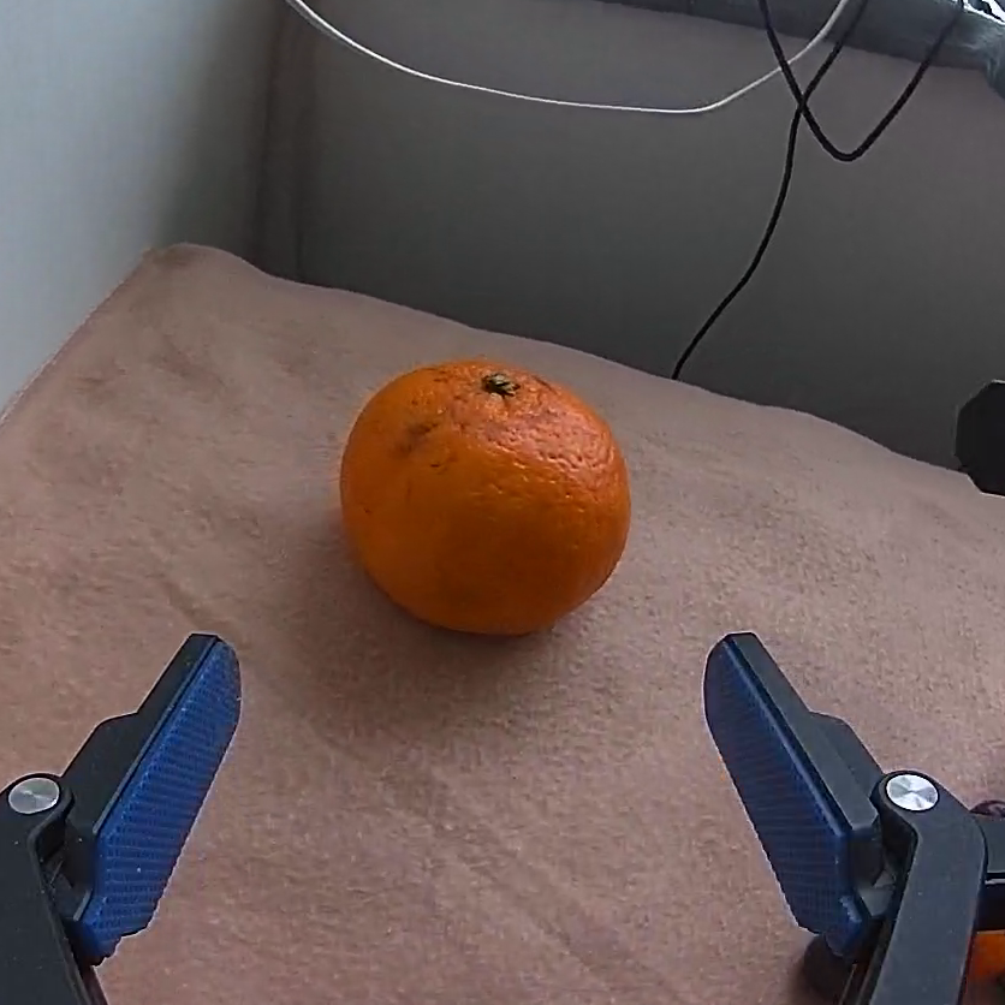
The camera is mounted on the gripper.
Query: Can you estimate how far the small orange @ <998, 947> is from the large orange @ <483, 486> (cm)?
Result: 18.8
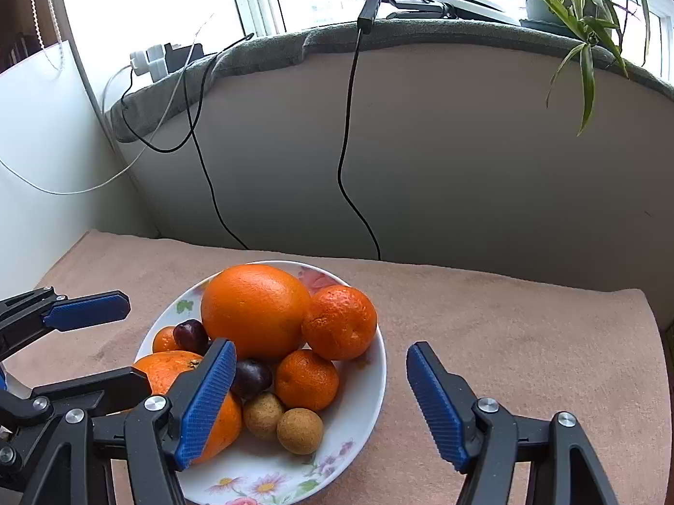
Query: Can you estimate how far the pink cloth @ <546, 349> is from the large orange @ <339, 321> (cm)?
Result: 15.3
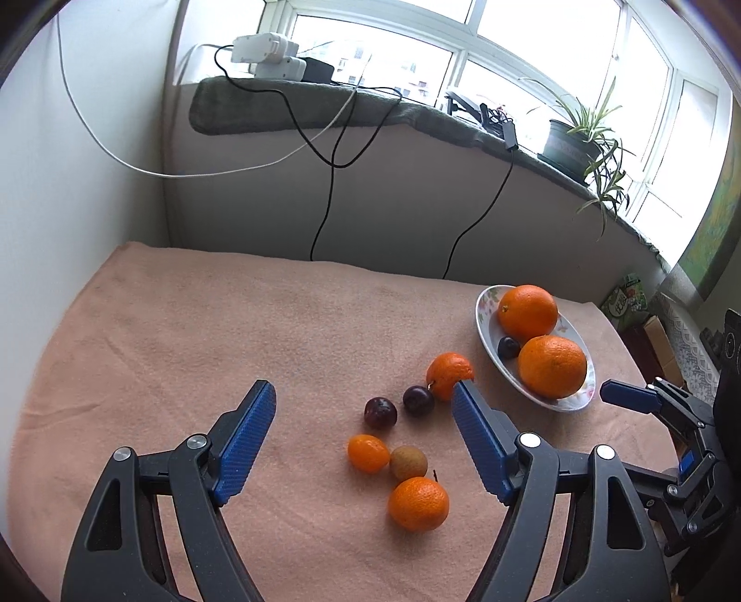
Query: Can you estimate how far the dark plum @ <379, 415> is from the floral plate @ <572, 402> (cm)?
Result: 20.5
